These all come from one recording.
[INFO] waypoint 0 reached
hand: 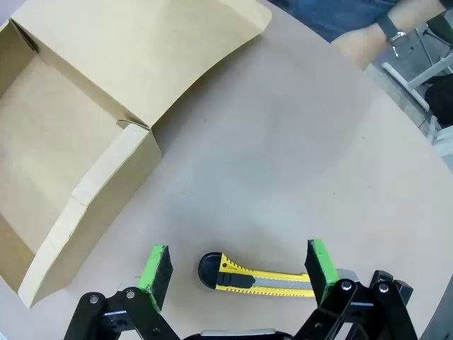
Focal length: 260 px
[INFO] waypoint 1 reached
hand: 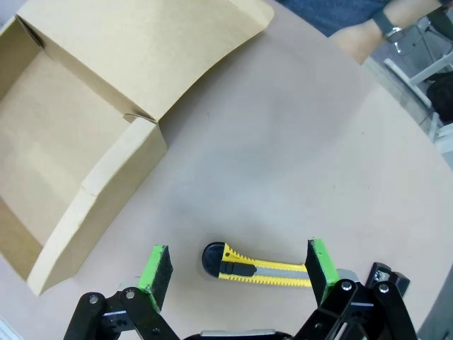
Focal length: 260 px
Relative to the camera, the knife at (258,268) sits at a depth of 25.5 centimetres.
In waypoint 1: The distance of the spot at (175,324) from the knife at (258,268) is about 11.3 centimetres.
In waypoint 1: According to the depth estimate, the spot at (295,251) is 26.8 centimetres from the camera.
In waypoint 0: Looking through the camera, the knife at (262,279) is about 24.3 centimetres away.
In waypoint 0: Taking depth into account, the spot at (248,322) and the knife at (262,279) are 5.2 centimetres apart.
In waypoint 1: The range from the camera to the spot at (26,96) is 25.4 centimetres.
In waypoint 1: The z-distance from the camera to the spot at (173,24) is 21.4 centimetres.
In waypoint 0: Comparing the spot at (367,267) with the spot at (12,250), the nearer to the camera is the spot at (12,250).
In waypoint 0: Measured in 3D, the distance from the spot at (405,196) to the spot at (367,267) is 11.3 centimetres.
